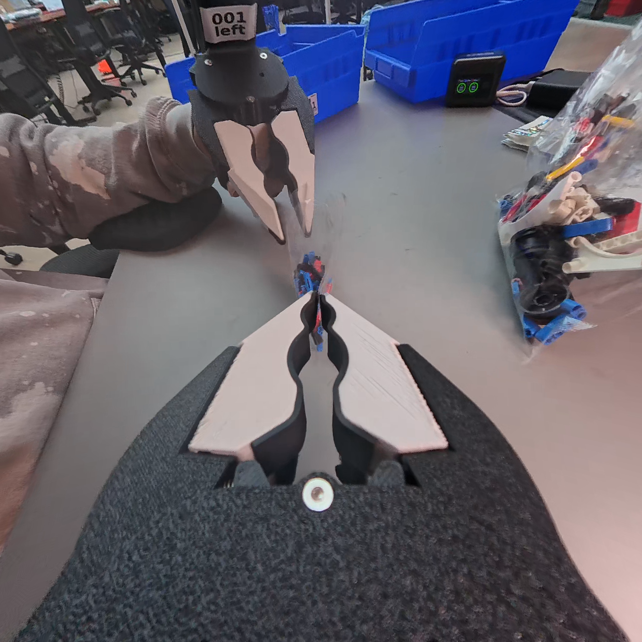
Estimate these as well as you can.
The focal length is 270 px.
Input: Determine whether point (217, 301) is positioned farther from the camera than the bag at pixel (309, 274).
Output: Yes.
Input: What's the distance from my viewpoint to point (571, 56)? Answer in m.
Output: Roughly 2.501 m.
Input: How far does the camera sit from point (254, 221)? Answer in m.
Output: Roughly 0.332 m.
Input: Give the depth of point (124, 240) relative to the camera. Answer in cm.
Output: Roughly 32.0 cm.
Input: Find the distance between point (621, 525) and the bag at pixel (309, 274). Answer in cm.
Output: Roughly 20.8 cm.
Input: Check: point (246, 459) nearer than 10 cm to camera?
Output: Yes.
